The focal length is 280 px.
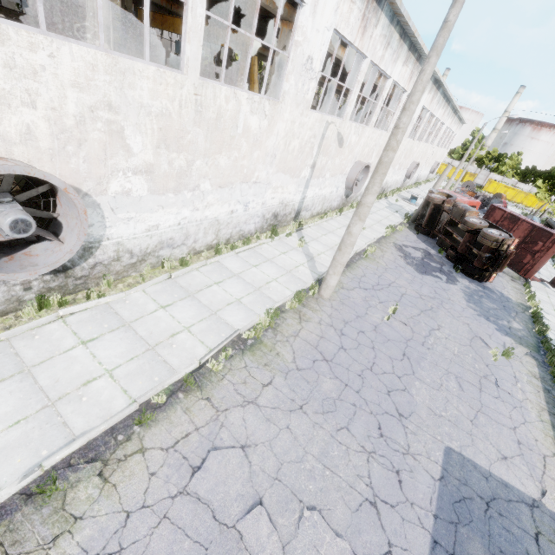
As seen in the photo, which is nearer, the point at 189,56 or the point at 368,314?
the point at 189,56

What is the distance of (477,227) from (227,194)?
14.3m

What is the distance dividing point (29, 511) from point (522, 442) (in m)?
10.5

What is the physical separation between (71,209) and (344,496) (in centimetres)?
786

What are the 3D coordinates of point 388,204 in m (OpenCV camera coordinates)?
(10.35, -6.81, 25.78)

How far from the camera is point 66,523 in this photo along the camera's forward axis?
3.90 meters

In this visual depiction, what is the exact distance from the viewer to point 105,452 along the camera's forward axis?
469 centimetres

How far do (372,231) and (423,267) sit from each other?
4.05m

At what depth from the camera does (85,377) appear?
18.4 feet

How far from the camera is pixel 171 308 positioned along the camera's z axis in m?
7.79

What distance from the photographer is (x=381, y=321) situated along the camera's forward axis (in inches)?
395

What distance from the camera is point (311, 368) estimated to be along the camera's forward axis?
7.39m

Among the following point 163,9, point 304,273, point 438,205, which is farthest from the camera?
point 163,9

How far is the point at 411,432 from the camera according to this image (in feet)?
21.7

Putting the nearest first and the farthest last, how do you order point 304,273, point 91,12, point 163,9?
point 91,12 → point 304,273 → point 163,9

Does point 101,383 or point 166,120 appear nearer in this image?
point 101,383

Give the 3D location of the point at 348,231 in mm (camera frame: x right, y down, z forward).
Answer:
(2272, -1492, 8922)

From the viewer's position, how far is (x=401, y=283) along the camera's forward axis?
13.0m

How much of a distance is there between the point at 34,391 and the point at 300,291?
6924 mm

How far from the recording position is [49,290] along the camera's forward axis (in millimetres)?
6723

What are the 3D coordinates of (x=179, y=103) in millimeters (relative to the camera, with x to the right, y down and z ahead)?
(-2421, -4315, 6887)

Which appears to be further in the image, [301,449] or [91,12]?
[91,12]

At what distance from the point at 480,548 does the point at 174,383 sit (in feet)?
21.4
